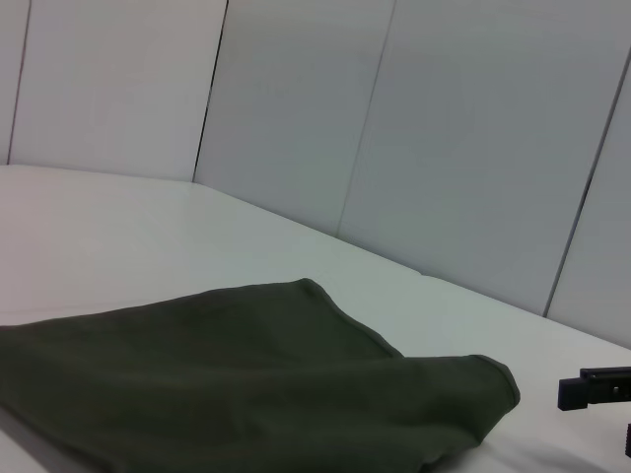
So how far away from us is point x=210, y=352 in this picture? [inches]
18.0 inches
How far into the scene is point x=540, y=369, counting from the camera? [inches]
24.9 inches
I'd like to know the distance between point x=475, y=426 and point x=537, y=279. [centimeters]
51.9 centimeters
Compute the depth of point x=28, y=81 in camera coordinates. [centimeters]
99.0 centimeters
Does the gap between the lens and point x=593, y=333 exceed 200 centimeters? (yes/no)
no
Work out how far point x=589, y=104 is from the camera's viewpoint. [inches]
33.1 inches
